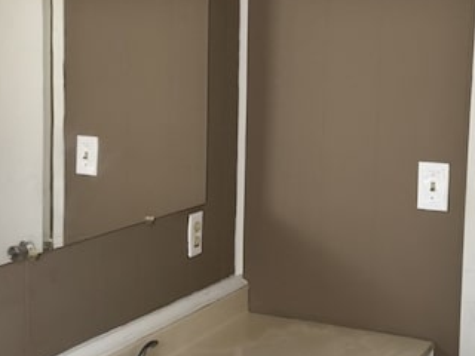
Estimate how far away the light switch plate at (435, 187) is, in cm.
237.7
